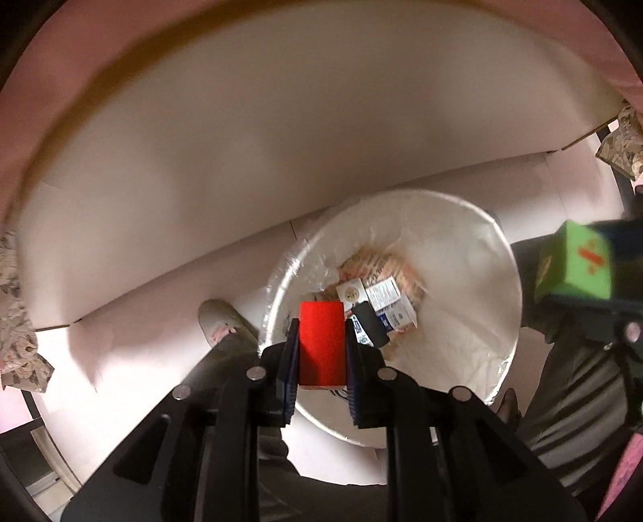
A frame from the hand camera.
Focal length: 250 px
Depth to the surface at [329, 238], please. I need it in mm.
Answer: Roughly 202 mm.
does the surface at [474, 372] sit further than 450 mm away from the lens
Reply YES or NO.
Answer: NO
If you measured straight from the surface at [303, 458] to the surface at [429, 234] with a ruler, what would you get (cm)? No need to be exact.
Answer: 57 cm
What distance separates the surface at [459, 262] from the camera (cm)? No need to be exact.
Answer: The camera is 27 cm from the surface at [459, 262].
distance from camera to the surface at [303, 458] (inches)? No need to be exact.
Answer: Maybe 18 in.
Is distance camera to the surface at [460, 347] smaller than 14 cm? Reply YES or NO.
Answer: NO
